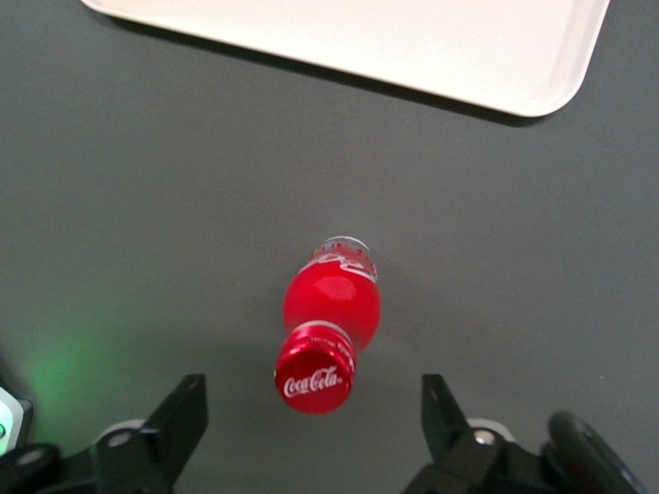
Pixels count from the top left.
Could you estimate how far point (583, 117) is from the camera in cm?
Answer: 28.1 cm
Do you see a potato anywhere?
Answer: No
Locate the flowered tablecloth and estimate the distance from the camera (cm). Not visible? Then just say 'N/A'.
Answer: N/A
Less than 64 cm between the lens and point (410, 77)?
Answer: Yes
